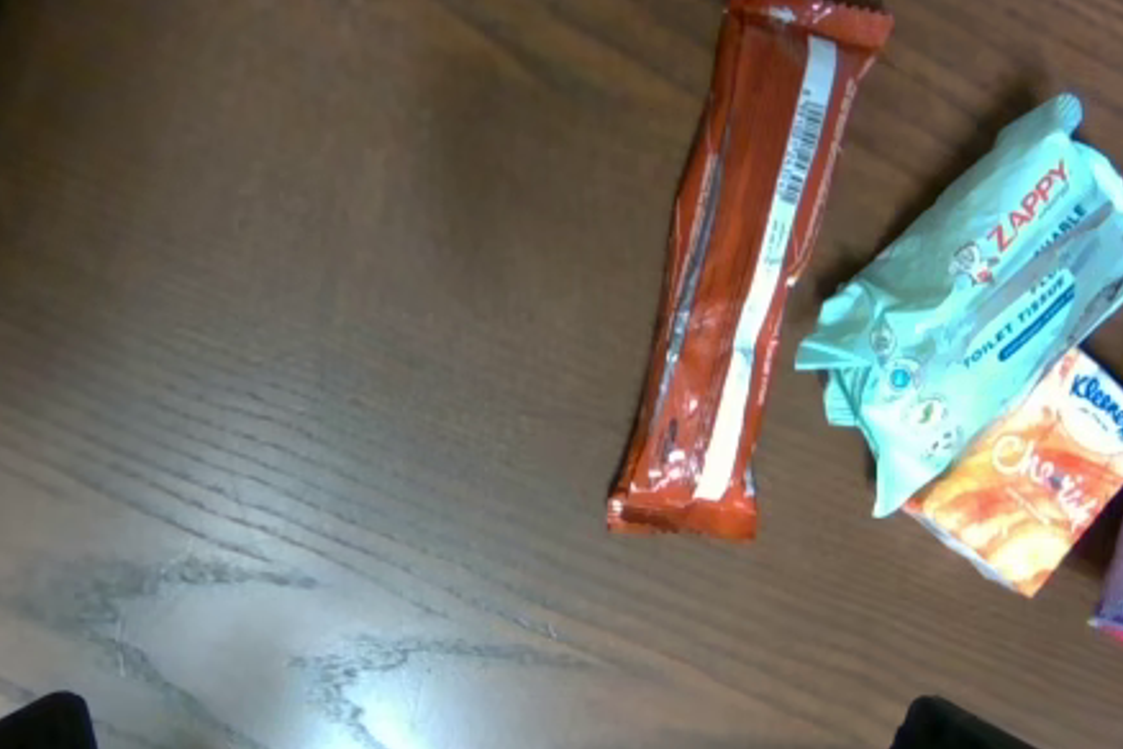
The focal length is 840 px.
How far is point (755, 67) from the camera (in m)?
0.254
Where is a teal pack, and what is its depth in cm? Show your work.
Pixel: (1029, 252)
Endpoints: (907, 231), (1040, 377)
Apparent size = √((1040 - 907)² + (377 - 231)²) = 197 px
Actual size ≈ 6.1 cm
Distance = focal length × actual size / apparent size = 840 × 6.1 / 197 = 26.0 cm
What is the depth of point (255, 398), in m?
0.278
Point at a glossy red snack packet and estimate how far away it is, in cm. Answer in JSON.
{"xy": [801, 39], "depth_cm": 25.4}
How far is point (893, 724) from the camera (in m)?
0.320
